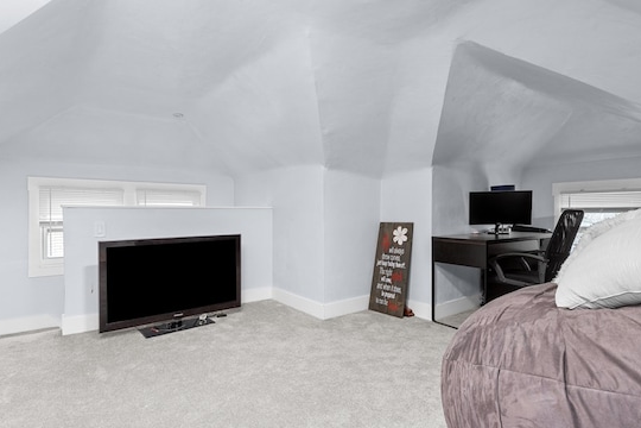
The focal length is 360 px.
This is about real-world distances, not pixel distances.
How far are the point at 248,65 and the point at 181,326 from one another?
7.85 ft

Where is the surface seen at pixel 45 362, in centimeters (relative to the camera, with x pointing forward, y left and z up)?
(258, 198, -107)

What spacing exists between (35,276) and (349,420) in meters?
3.97

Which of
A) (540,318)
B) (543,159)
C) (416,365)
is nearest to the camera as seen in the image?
(540,318)

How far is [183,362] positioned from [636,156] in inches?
203

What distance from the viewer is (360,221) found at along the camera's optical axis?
400cm

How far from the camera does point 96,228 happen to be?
11.1 ft

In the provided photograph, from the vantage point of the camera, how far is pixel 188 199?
5.06 metres

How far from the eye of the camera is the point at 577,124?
4.24 meters

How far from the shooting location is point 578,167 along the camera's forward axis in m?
4.57

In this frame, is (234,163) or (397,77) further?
(234,163)

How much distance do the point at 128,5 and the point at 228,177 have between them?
307cm

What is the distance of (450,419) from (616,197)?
4.55m

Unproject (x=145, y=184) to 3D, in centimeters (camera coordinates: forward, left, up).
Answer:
(469, 227, 37)

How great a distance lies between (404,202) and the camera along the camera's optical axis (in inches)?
156

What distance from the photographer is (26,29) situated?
83.9 inches

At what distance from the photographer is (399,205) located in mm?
3994

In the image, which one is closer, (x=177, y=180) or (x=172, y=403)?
(x=172, y=403)

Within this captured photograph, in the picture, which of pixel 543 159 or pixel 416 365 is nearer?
pixel 416 365

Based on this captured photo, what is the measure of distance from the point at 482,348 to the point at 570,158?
15.1 feet

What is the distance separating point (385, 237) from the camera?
403cm

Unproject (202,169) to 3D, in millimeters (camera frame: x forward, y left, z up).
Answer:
(5083, 1656, 620)

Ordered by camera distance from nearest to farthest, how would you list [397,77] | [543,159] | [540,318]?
[540,318] → [397,77] → [543,159]
